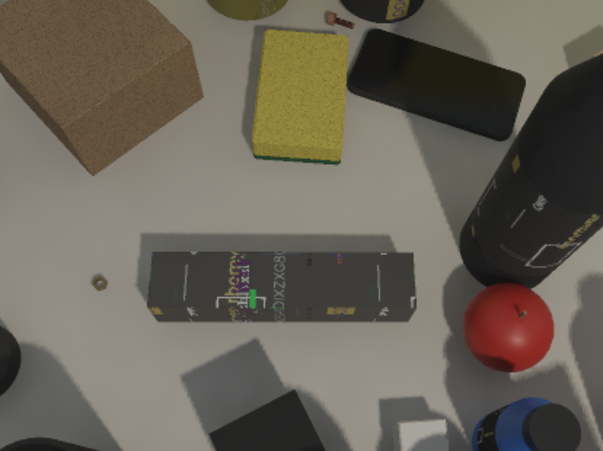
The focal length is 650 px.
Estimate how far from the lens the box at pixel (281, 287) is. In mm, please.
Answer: 457
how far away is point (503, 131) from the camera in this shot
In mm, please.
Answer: 545
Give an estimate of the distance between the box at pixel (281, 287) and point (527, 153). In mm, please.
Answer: 191
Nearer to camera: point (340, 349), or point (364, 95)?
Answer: point (340, 349)
